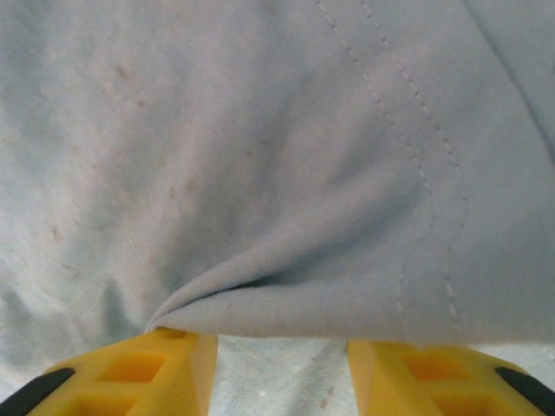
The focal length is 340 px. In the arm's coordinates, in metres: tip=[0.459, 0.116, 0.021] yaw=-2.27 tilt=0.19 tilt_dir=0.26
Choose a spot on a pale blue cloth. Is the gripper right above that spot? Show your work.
Pale blue cloth: pixel (258, 168)
Going straight down, the gripper lands at: (283, 326)
Error right in the picture ~ -0.007 m
Error up in the picture ~ 0.045 m
Picture right, in the arm's axes = (cos(yaw), sin(yaw)) = (cos(-2.27), sin(-2.27)) = (-0.644, -0.765)
Picture up, in the arm's axes = (-sin(yaw), cos(yaw)) = (0.765, -0.644)
Move = error right * picture right + error up * picture up = -0.007 * (-0.644, -0.765) + 0.045 * (0.765, -0.644) = (0.039, -0.024) m
New position = tip + move = (0.459, 0.116) + (0.039, -0.024) = (0.498, 0.092) m
Distance to move = sqrt(0.039**2 + (-0.024)**2) = 0.046 m
Lined up (within 0.02 m)? 0.046 >= 0.02, so no
